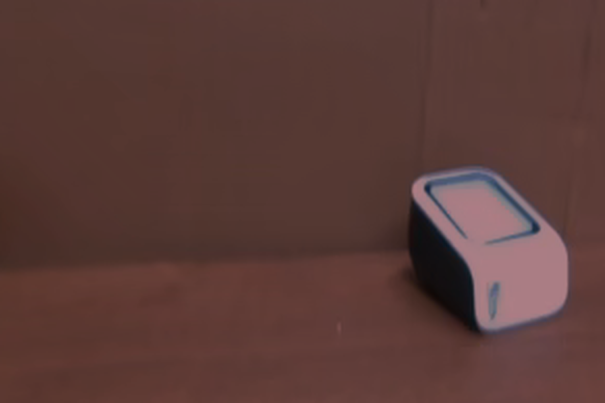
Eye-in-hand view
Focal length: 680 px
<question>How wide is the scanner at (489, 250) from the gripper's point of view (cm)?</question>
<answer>roughly 11.9 cm</answer>
